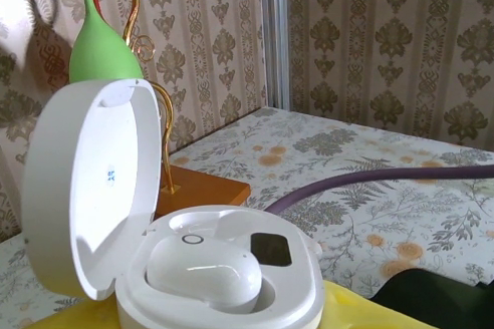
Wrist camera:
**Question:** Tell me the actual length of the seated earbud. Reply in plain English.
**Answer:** I'd guess 2.3 cm.

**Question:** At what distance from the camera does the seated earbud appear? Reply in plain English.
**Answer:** About 7.2 cm from the camera.

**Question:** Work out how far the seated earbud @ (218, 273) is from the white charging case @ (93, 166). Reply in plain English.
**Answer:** That's roughly 4.4 cm.

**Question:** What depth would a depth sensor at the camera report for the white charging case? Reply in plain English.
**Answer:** Its depth is about 9.7 cm.

